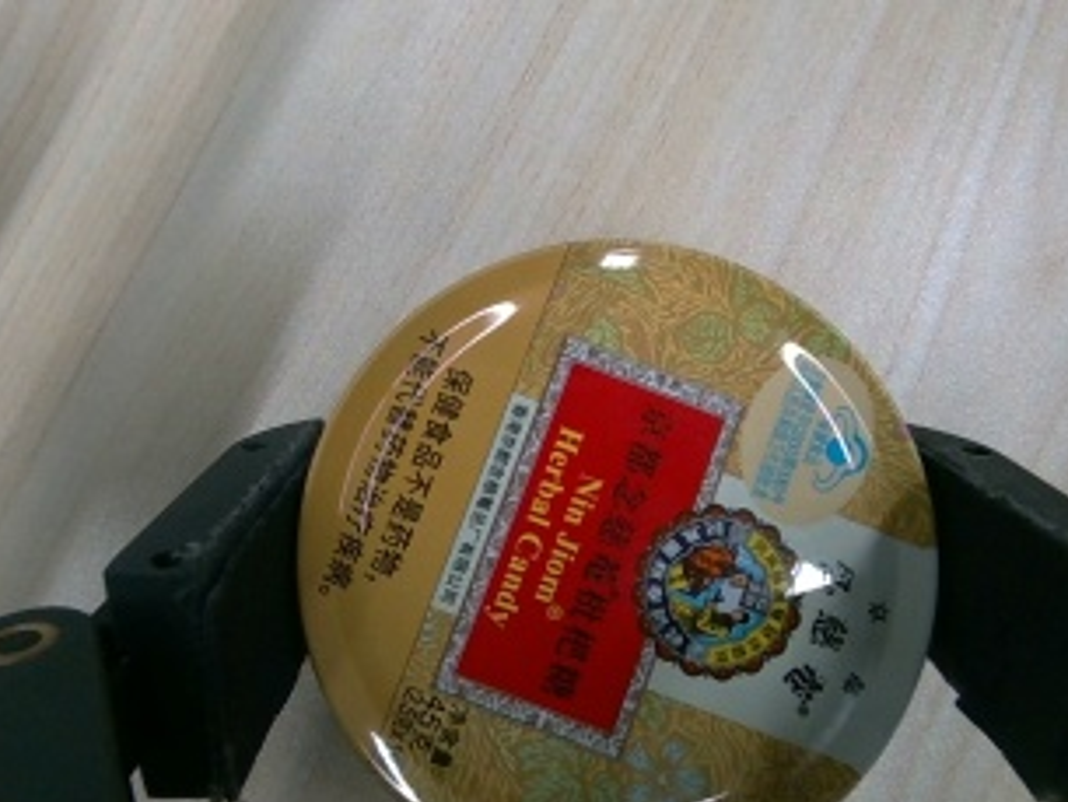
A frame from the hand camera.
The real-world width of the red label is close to 1.3 centimetres.
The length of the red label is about 3.2 centimetres.
